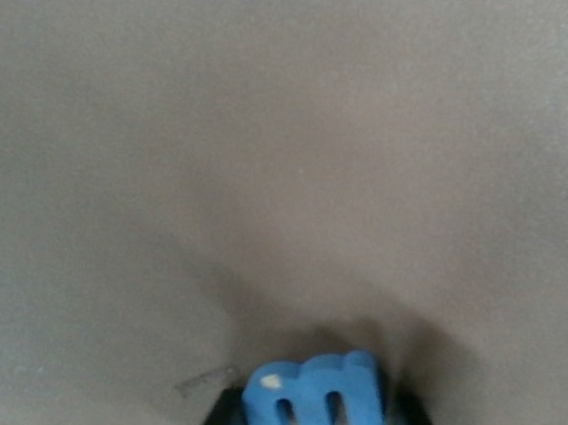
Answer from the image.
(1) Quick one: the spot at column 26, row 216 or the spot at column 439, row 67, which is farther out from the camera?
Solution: My answer is the spot at column 26, row 216.
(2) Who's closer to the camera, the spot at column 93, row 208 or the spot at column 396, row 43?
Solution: The nearer one is the spot at column 396, row 43.
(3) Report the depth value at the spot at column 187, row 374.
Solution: Somewhere near 157 mm.
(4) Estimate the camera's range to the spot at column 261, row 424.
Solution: I'd estimate 148 mm.
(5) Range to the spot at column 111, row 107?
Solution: About 141 mm.
